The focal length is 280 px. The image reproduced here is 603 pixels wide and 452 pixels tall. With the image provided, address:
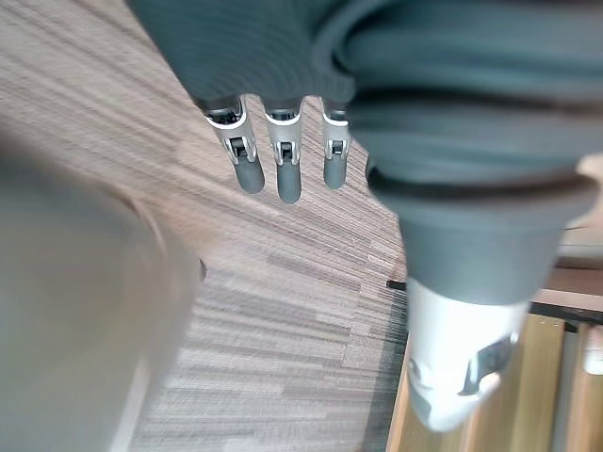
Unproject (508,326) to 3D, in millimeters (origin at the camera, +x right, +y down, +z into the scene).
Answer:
(46, 22, 66)

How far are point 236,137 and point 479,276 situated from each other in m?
0.121

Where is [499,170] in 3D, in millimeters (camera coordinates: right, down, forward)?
(33, -11, 50)

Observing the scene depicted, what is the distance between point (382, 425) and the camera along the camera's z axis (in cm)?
84.4

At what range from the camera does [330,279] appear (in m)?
0.733

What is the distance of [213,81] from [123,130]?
50.5 centimetres

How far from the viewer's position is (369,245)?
0.811 m

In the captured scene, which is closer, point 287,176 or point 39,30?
point 287,176

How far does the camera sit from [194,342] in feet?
1.791

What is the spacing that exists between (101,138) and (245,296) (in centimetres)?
37.9

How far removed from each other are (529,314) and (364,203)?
45.0 centimetres

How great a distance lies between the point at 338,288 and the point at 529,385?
43.3 cm

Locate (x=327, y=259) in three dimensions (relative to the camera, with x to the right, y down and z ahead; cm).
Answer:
(4.7, 6.7, 72.8)

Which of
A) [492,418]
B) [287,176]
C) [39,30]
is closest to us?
[287,176]

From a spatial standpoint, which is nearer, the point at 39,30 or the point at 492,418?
the point at 39,30

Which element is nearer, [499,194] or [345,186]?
[499,194]

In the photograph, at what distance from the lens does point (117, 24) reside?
1.550 feet

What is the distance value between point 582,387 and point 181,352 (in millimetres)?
709

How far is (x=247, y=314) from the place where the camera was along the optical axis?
609 millimetres

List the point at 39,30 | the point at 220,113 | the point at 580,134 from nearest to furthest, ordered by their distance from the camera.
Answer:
the point at 580,134
the point at 220,113
the point at 39,30

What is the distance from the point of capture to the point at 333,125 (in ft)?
0.466

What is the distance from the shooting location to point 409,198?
60 millimetres

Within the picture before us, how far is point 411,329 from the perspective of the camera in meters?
0.082
